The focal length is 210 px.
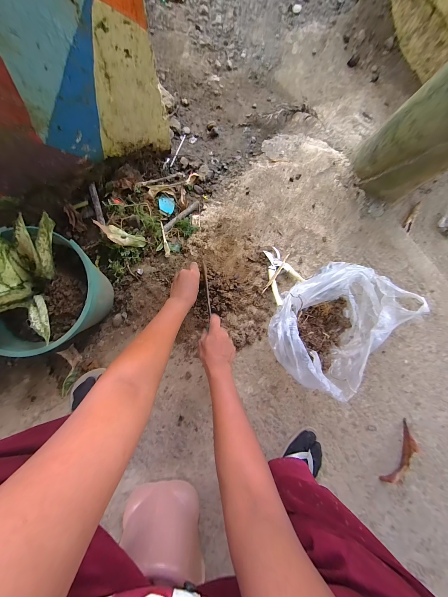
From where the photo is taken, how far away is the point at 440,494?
56.8 centimetres

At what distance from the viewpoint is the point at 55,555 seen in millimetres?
140

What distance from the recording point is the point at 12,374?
0.529 metres

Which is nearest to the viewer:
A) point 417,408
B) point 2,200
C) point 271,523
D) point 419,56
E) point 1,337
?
point 271,523

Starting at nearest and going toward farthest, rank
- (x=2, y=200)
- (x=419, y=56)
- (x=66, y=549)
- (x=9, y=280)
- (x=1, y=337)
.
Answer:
1. (x=66, y=549)
2. (x=9, y=280)
3. (x=1, y=337)
4. (x=2, y=200)
5. (x=419, y=56)

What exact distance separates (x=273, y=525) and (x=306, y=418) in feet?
1.169

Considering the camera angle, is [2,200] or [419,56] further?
[419,56]

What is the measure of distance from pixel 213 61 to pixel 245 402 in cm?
108.4

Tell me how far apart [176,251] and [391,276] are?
63.2 cm

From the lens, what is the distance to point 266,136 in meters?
0.704

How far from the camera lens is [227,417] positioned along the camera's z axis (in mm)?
339

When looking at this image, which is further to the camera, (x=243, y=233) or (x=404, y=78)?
(x=404, y=78)

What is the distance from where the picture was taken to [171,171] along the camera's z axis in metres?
0.646

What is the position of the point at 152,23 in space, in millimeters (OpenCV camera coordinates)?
(-237, -919, 711)

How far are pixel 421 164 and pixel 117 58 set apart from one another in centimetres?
68.9

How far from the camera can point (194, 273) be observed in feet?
1.561

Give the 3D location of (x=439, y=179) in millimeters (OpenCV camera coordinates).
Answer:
(852, -469, 841)

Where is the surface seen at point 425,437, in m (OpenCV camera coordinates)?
(0.549, 0.378, 0.580)

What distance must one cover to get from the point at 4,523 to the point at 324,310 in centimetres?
59.2

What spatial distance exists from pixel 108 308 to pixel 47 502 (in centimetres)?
43.4

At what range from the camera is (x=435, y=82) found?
1.411 feet

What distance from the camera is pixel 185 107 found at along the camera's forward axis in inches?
26.98
